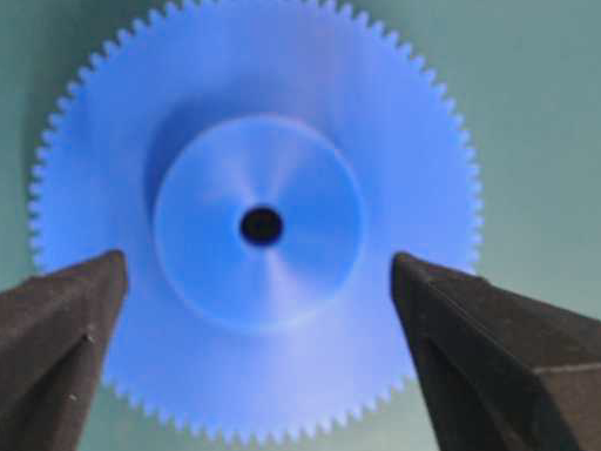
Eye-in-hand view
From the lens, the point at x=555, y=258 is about 222 mm away.
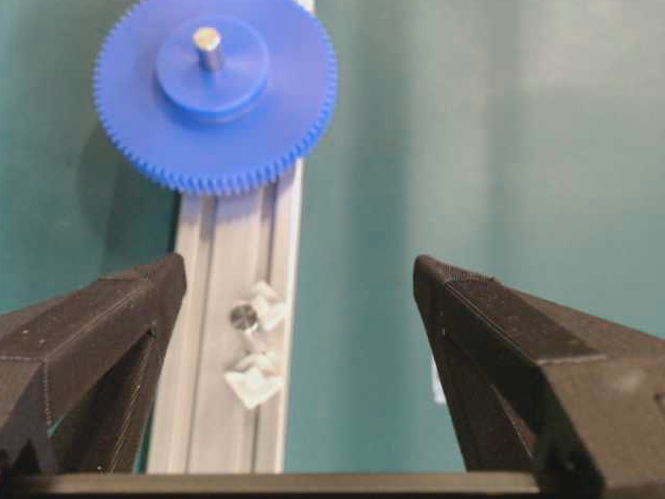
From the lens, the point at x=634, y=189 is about 384 mm away.
